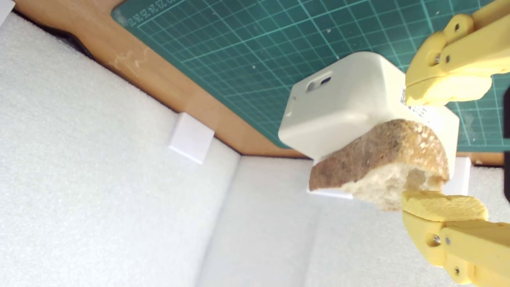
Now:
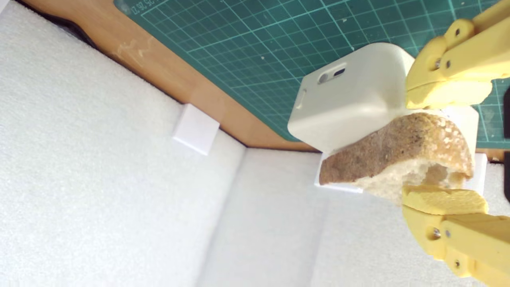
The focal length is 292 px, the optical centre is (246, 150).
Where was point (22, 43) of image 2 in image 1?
[21, 56]
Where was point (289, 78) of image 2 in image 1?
[280, 87]
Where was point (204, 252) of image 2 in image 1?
[200, 261]
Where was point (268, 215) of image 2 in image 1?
[263, 222]
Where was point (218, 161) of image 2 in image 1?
[214, 170]
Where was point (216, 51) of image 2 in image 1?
[209, 61]
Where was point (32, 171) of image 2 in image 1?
[30, 180]
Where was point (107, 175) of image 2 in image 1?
[103, 184]
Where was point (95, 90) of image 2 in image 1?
[92, 100]
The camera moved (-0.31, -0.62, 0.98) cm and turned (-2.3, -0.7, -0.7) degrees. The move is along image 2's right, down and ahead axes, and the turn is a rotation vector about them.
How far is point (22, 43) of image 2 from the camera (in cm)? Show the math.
In image 1: (21, 56)
Lens distortion: small
With the camera's turn undone = (21, 56) rotated by (2.3, 0.7, 0.7) degrees = (25, 41)
Disparity in x = 25 − 22 = 3 px, too small to triangulate
Depth by eye ≈ 34.2 cm
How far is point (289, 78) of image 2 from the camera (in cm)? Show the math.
In image 1: (280, 87)
Lens distortion: small
With the camera's turn undone = (280, 87) rotated by (2.3, 0.7, 0.7) degrees = (285, 75)
Disparity in x = 285 − 289 = -4 px, too small to triangulate
Depth by eye ≈ 31.0 cm
